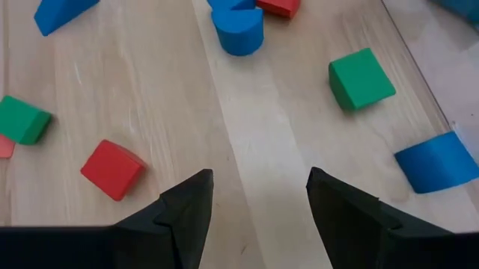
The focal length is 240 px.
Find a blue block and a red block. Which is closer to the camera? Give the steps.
Blue block: at (438, 165), depth ≈ 14.6 cm
Red block: at (114, 167), depth ≈ 17.2 cm
Compare the depths: 14.6 < 17.2
Closer to the camera: blue block
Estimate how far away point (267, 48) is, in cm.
20.1
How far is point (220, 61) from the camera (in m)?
0.20
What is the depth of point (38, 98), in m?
0.22
